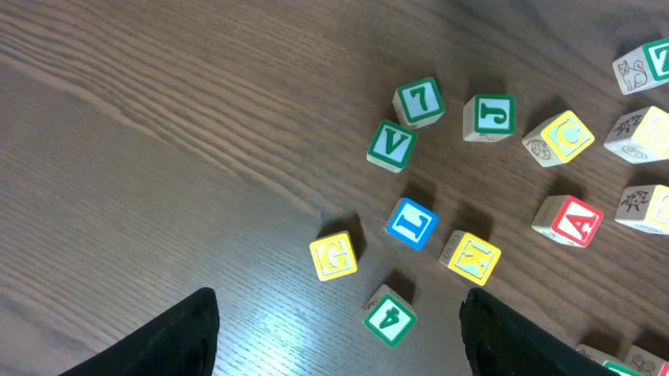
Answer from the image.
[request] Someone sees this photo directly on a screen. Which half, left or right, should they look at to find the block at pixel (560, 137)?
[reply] right
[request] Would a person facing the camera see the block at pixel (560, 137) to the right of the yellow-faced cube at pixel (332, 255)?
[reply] no
